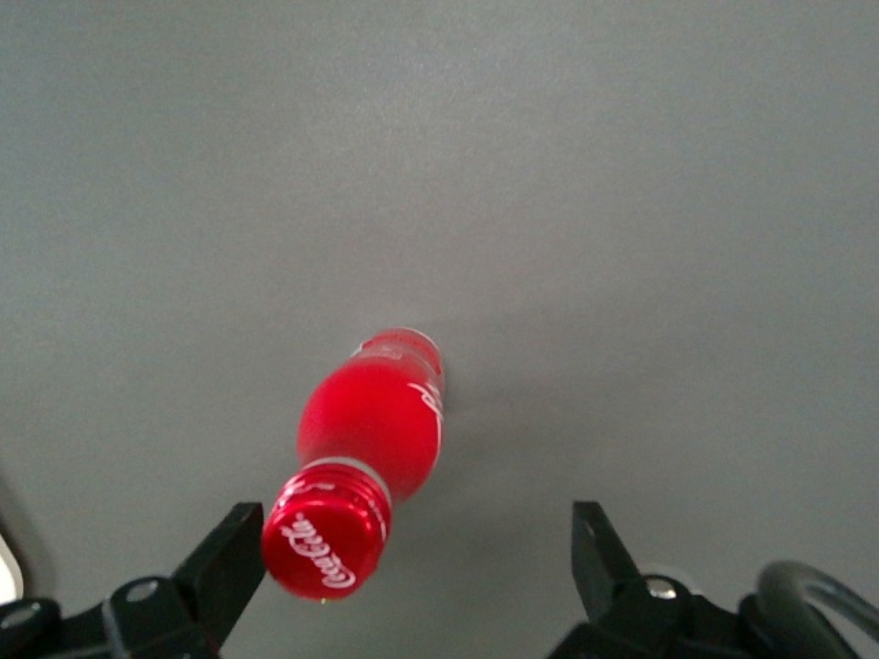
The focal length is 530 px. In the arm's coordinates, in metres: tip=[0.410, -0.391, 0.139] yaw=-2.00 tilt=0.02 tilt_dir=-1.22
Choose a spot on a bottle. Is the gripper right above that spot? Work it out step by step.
Bottle: pixel (374, 426)
Where the gripper would land: (413, 501)
Offset right in the image ≈ -0.011 m
Offset up in the image ≈ 0.026 m
Image right, in the arm's axes = (cos(yaw), sin(yaw)) = (cos(-2.00), sin(-2.00)) = (-0.416, -0.909)
Image up, in the arm's axes = (-sin(yaw), cos(yaw)) = (0.909, -0.416)
Move = offset right · image right + offset up · image up = -0.011 · (-0.416, -0.909) + 0.026 · (0.909, -0.416) = (0.028, -0.001) m
Goal = tip + move = (0.410, -0.391) + (0.028, -0.001) = (0.438, -0.392) m
Length of the move = √(0.028² + (-0.001)²) = 0.028 m
Lined up (within 0.02 m)? 0.028 ≥ 0.02, so no
